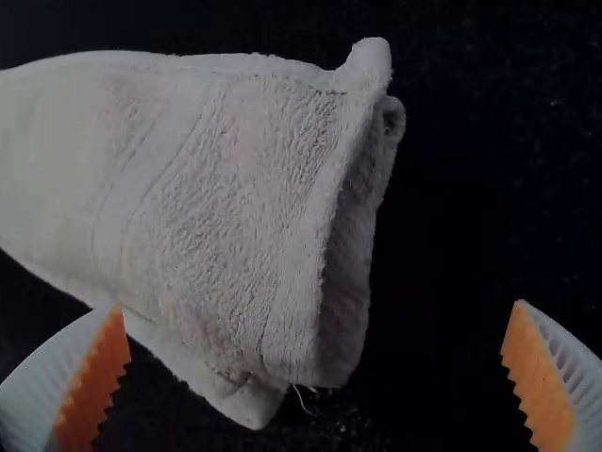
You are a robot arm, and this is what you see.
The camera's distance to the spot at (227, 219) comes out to 12.9 cm.
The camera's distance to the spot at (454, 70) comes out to 13.3 cm.
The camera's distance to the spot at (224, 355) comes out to 12.9 cm.
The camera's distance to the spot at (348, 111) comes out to 11.4 cm.
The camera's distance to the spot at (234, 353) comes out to 12.5 cm.
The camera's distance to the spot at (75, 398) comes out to 9.0 cm.
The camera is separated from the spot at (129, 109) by 16.1 cm.
